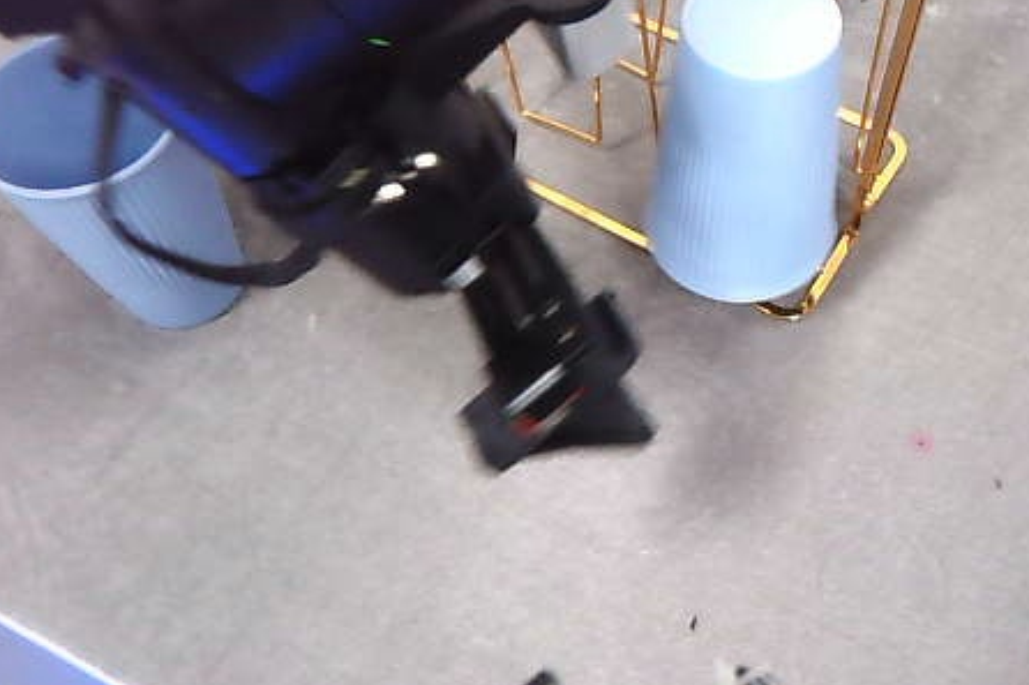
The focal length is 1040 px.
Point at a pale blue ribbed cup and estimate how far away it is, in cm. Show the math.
Pixel: (744, 231)
Endpoints: (663, 131), (838, 136)
Size in the image = √((838 − 663)² + (136 − 131)²) = 175 px
Physical size ≈ 6.6 cm
Distance from the camera = focal length × physical size / size in the image = 1040 × 6.6 / 175 = 39.2 cm
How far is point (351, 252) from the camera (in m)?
0.298
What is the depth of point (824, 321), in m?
0.486
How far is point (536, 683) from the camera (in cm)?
12.1
